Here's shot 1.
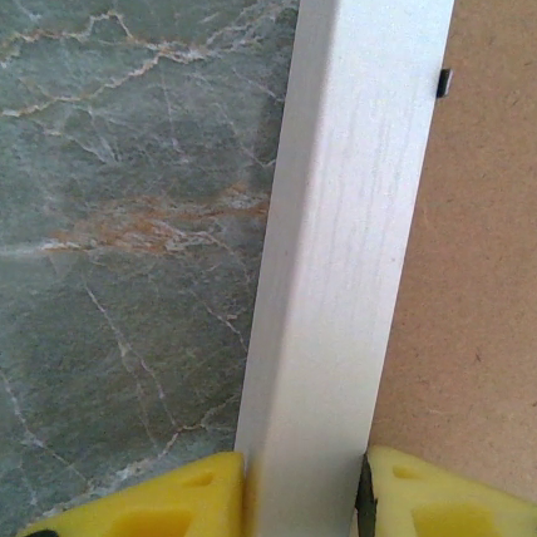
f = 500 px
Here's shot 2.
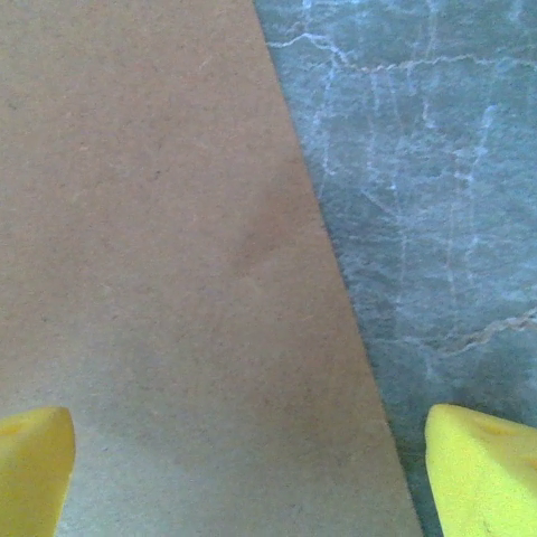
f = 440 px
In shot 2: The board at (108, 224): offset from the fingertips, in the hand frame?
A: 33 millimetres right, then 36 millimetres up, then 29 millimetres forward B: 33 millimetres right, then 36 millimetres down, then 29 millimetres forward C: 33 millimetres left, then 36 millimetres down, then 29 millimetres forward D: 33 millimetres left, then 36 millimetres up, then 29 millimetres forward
D
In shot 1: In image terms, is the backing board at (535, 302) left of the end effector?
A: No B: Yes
A
